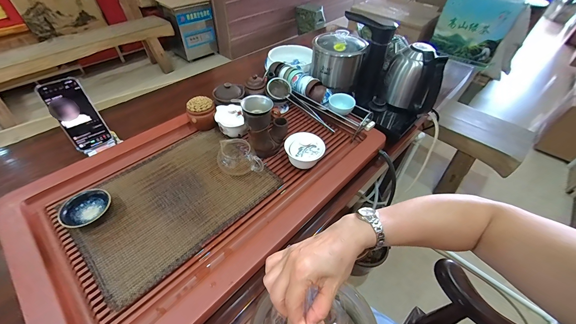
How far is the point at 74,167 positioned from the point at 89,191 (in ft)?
0.602

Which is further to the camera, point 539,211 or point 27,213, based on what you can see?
point 539,211

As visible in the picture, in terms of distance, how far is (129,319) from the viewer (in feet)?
1.274

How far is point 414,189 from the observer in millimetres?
1712

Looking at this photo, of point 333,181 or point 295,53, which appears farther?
point 295,53

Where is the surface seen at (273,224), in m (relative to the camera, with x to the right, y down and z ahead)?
(-0.029, 0.130, 0.515)

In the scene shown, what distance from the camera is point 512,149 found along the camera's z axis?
1.340 meters

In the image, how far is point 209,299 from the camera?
0.410m

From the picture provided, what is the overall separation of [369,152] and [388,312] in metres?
0.910

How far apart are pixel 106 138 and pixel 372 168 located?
708mm

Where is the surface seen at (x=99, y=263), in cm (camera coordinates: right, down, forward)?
(-33.1, 17.8, 43.6)

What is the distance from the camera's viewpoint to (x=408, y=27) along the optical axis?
187.9 centimetres

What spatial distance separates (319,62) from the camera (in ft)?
2.465

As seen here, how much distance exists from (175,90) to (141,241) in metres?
0.647

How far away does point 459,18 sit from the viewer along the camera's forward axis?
1605mm

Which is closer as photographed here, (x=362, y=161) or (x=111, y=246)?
(x=111, y=246)

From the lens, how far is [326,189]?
593 mm

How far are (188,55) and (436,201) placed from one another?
277.1 centimetres

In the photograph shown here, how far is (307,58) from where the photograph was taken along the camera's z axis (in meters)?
0.973

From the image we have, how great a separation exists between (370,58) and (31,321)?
95.0 centimetres

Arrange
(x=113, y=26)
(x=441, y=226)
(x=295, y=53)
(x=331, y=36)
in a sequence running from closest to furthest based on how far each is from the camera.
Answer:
1. (x=441, y=226)
2. (x=331, y=36)
3. (x=295, y=53)
4. (x=113, y=26)

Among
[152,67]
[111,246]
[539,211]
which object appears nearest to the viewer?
[111,246]

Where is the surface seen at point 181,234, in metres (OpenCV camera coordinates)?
(-0.207, 0.140, 0.480)
